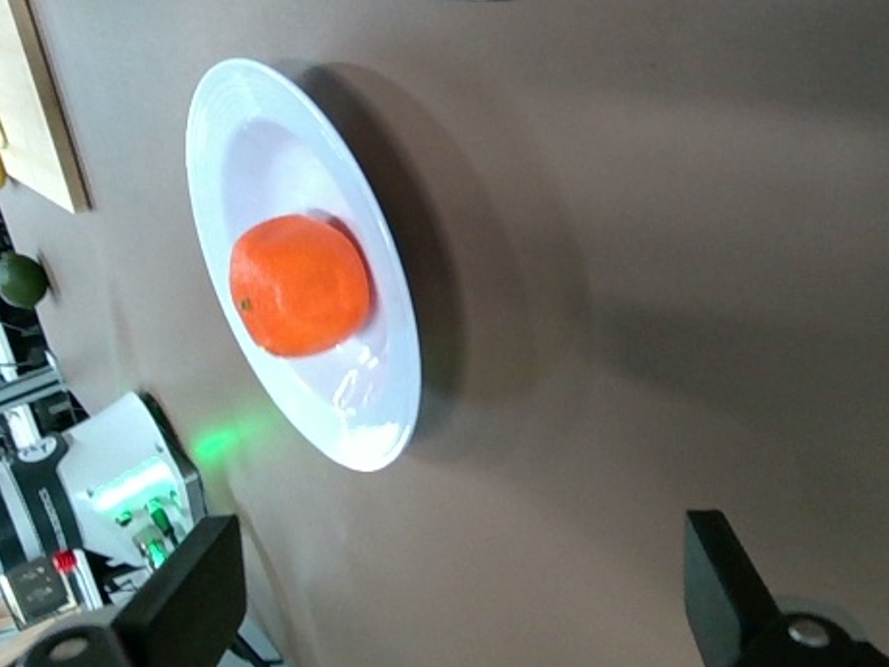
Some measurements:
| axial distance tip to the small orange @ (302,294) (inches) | 8 |
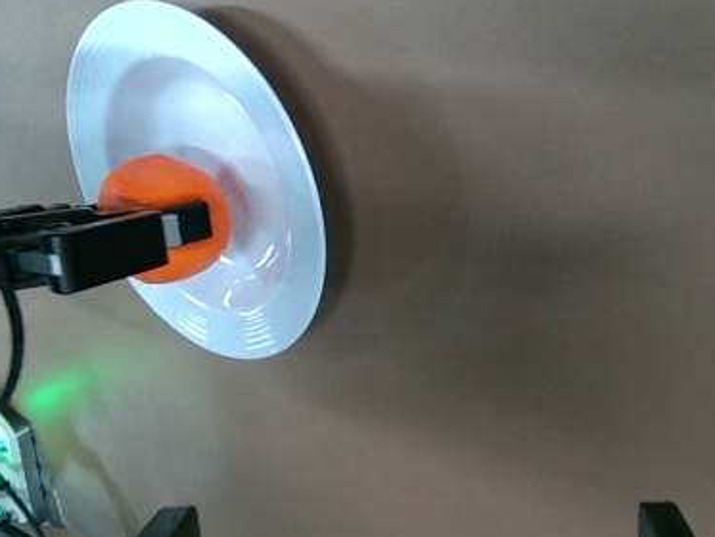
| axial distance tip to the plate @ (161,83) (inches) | 11 |
